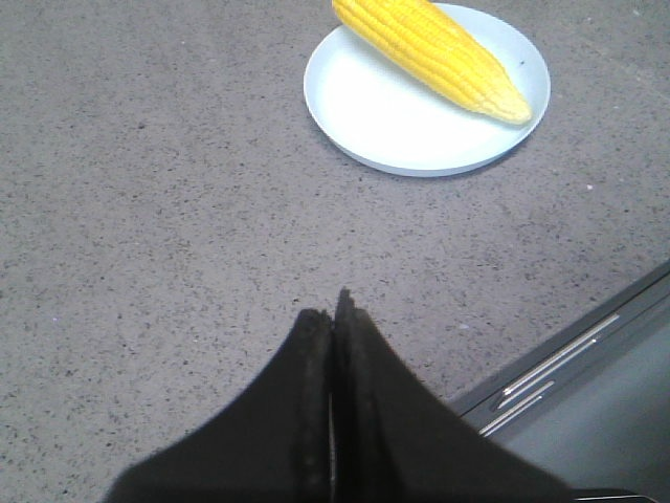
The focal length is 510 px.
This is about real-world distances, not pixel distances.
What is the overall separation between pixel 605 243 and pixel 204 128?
29.7 centimetres

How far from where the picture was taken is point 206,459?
60 mm

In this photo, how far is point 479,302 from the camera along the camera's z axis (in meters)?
0.31

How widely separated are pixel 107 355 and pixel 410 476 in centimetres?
28.9

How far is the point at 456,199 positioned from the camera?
35.1 cm

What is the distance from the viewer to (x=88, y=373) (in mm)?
300

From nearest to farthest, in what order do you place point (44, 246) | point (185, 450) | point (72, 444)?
point (185, 450) < point (72, 444) < point (44, 246)

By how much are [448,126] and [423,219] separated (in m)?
0.08

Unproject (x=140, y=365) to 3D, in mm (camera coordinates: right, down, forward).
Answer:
(-114, 80, 301)

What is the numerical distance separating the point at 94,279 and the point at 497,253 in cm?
26.0

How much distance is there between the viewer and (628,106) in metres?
0.39

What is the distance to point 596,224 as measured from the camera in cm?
33.3

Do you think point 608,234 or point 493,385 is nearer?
point 493,385

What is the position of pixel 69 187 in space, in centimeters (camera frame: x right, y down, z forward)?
(-19.5, -3.0, 38.0)

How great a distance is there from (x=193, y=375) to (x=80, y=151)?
21.1 cm

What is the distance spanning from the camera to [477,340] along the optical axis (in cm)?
29.6

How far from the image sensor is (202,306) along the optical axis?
31.9 centimetres

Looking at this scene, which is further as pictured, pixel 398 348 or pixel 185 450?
pixel 398 348

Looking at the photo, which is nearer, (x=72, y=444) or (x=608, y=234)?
(x=72, y=444)

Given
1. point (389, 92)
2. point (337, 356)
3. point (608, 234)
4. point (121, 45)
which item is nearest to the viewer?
point (337, 356)

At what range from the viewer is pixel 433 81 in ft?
1.24

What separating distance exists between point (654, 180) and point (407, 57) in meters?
0.19

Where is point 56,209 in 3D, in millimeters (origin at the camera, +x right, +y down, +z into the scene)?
(-200, -14, 369)
